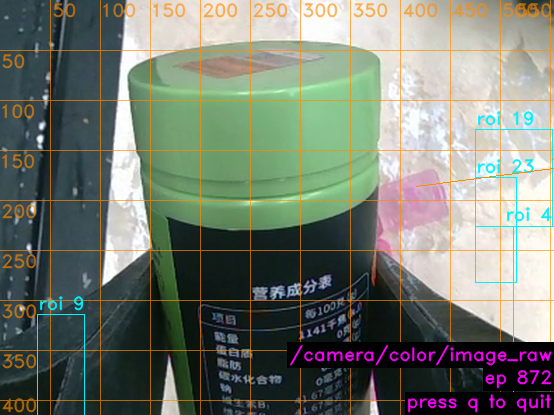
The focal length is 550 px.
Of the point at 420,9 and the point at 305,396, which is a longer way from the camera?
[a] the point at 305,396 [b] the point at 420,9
[b]
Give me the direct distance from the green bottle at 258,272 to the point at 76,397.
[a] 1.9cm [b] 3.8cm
[b]
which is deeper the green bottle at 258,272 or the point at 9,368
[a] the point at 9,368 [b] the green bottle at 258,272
[b]
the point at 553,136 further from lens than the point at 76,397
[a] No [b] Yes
[b]
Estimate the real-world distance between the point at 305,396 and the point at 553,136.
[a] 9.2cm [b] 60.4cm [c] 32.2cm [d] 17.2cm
[c]
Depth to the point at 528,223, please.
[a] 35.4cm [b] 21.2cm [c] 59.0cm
[a]
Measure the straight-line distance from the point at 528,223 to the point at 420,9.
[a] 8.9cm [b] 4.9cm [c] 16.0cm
[c]
